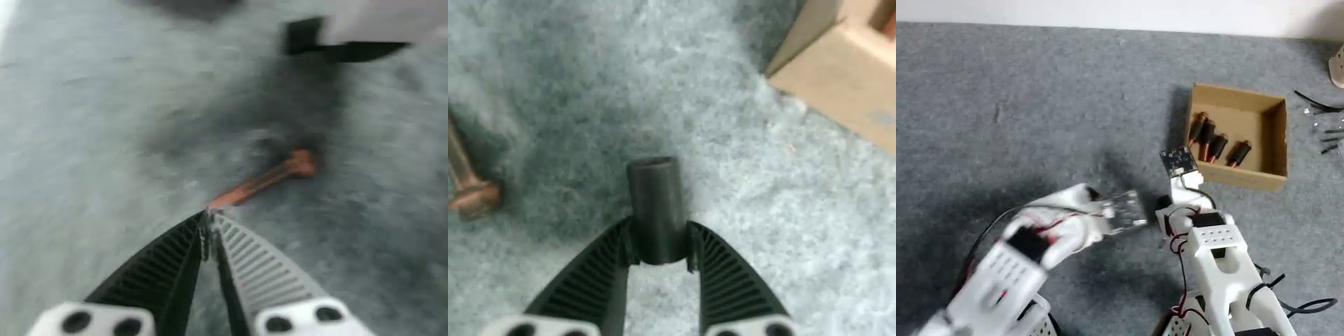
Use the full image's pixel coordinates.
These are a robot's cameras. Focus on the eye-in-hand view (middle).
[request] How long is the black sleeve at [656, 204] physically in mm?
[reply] 37
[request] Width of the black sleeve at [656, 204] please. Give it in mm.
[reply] 18
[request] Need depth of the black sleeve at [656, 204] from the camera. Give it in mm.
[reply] 104
